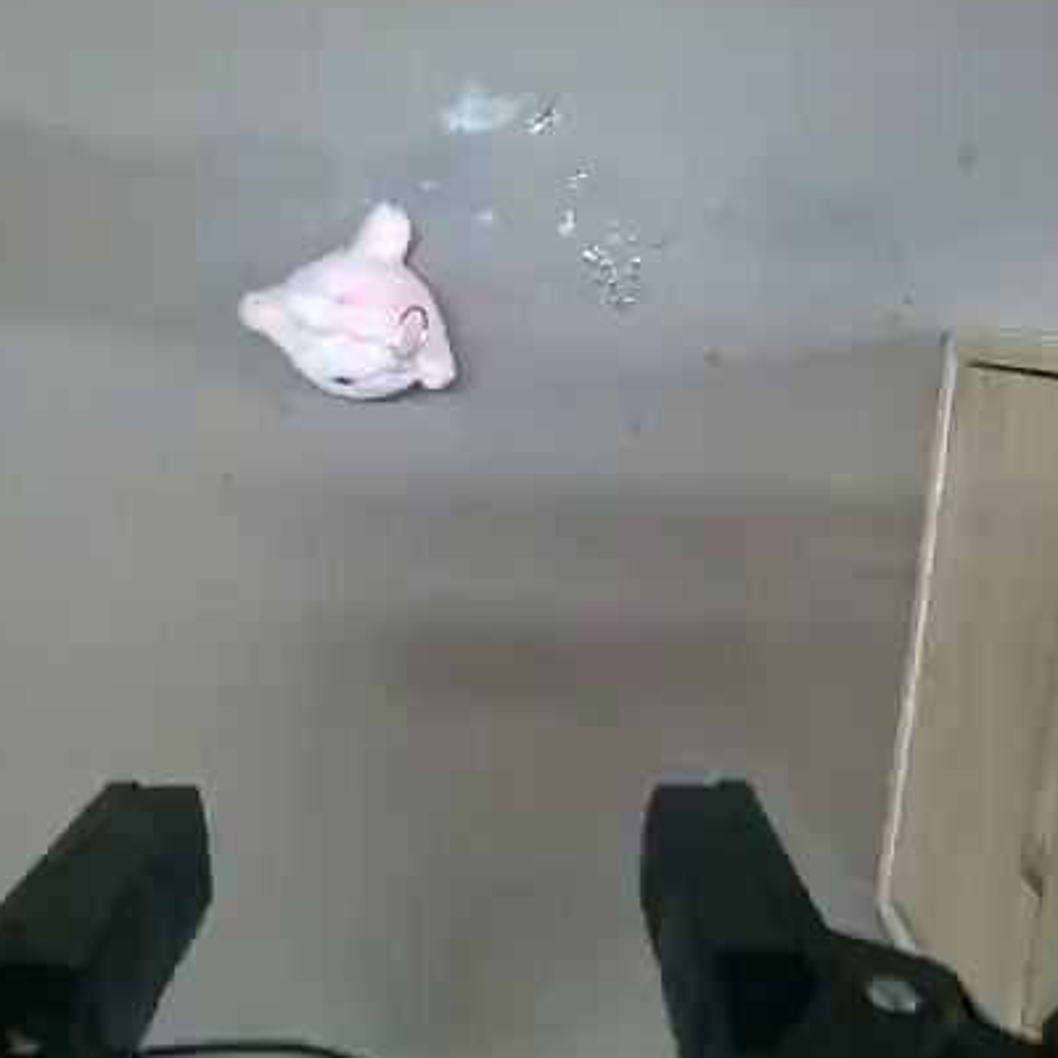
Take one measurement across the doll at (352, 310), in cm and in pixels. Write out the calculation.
Actual span ≈ 7.7 cm
Opposite edges: (318, 260), (408, 390)
Span in the image = sqrt((408 - 318)^2 + (390 - 260)^2) = 158 px
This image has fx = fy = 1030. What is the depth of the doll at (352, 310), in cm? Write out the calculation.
Depth = focal length * actual span / span in the image = 1030 * 7.7 / 158 = 50.2 cm
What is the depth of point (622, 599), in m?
0.579
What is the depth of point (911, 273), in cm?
54.5
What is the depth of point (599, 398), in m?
0.561
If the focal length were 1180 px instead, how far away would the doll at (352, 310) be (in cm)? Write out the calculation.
Depth = focal length * actual span / span in the image = 1180 * 7.7 / 158 = 57.5 cm
